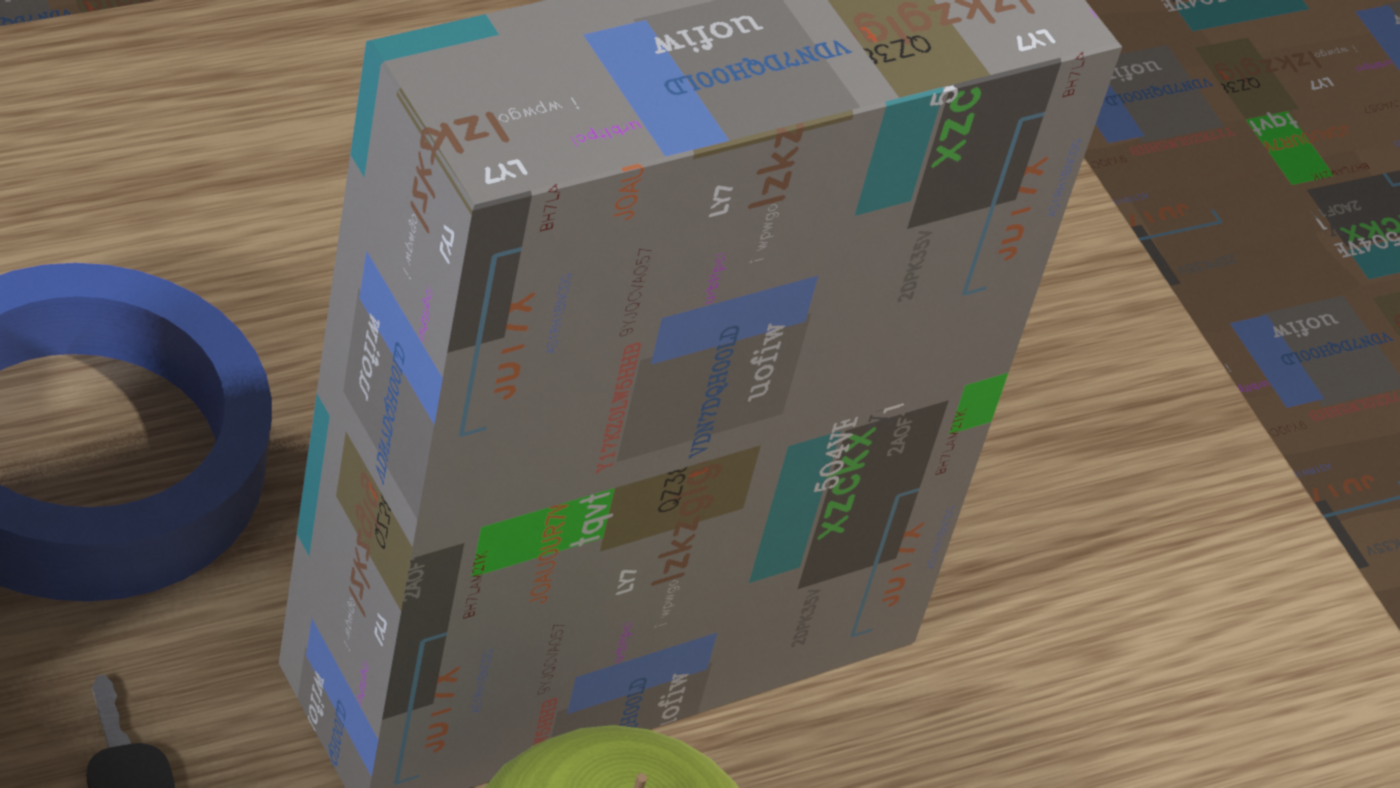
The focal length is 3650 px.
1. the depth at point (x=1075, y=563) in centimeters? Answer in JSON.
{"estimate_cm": 104.6}
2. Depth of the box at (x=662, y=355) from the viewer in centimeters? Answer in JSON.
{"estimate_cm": 85.2}
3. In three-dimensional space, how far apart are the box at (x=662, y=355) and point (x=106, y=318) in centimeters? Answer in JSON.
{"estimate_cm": 23.3}
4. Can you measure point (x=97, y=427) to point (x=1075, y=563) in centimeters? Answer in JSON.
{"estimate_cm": 27.9}
